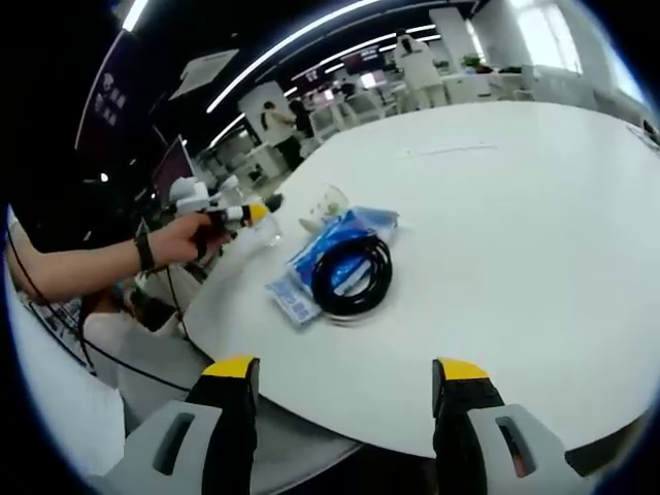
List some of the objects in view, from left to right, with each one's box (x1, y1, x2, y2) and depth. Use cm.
computer monitor: [152, 136, 194, 206], 51.2 cm
clear plastic cup: [236, 213, 283, 251], 44.7 cm
computer monitor: [294, 68, 329, 95], 261.8 cm
clear plastic cup: [300, 184, 350, 234], 38.1 cm
office chair: [309, 105, 340, 143], 253.5 cm
black coiled cable: [311, 235, 393, 317], 29.3 cm
computer monitor: [312, 90, 335, 108], 286.5 cm
office chair: [343, 91, 385, 127], 227.2 cm
computer monitor: [360, 70, 387, 90], 250.0 cm

